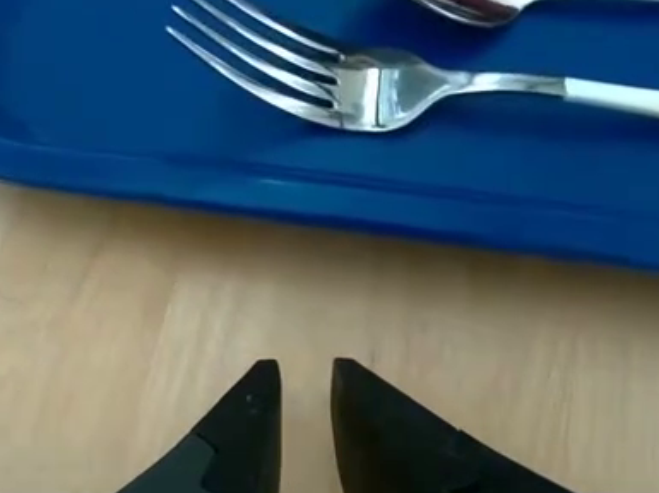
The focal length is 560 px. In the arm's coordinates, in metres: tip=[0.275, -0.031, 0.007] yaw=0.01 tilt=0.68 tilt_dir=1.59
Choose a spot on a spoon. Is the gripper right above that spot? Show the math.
Spoon: at (476, 7)
Where the gripper would land: (297, 404)
Offset right in the picture ≈ 0.049 m
Offset up in the picture ≈ 0.099 m
Picture right, in the arm's axes = (cos(yaw), sin(yaw)) = (cos(0.01), sin(0.01)) = (1.000, 0.010)
Picture up, in the arm's axes = (-sin(yaw), cos(yaw)) = (-0.010, 1.000)
Move = offset right · picture right + offset up · picture up = 0.049 · (1.000, 0.010) + 0.099 · (-0.010, 1.000) = (0.048, 0.099) m
Target = tip + move = (0.275, -0.031) + (0.048, 0.099) = (0.323, 0.068) m
Distance to move = √(0.048² + 0.099²) = 0.110 m
Lined up (within 0.02 m)? 0.110 ≥ 0.02, so no
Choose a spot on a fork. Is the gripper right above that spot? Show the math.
Fork: at (355, 89)
Where the gripper would land: (297, 404)
Offset right in the picture ≈ 0.017 m
Offset up in the picture ≈ 0.077 m
Picture right, in the arm's axes = (cos(yaw), sin(yaw)) = (cos(0.01), sin(0.01)) = (1.000, 0.010)
Picture up, in the arm's axes = (-sin(yaw), cos(yaw)) = (-0.010, 1.000)
Move = offset right · picture right + offset up · picture up = 0.017 · (1.000, 0.010) + 0.077 · (-0.010, 1.000) = (0.016, 0.077) m
Target = tip + move = (0.275, -0.031) + (0.016, 0.077) = (0.291, 0.046) m
Distance to move = √(0.016² + 0.077²) = 0.079 m
Lined up (within 0.02 m)? 0.079 ≥ 0.02, so no
